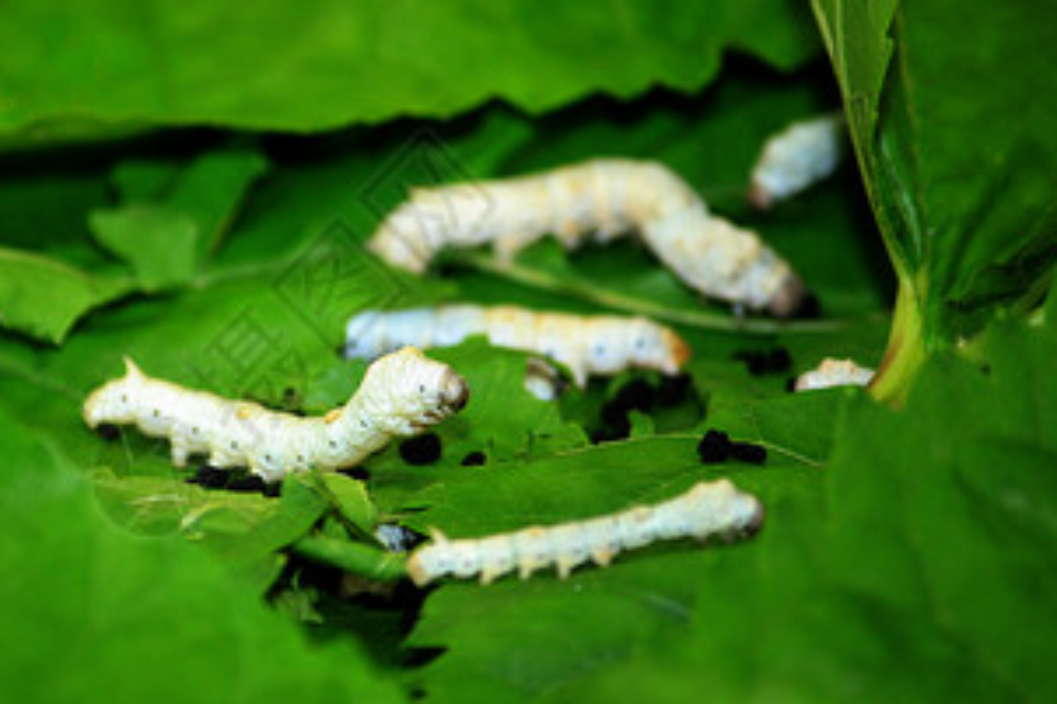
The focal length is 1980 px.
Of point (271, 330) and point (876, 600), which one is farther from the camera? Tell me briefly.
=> Point (271, 330).
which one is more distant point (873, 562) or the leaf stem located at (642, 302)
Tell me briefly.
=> Farther: the leaf stem located at (642, 302)
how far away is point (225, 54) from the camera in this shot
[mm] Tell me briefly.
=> Maybe 292 millimeters.
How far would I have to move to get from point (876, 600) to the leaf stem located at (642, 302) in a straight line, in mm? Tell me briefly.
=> About 110 millimeters.
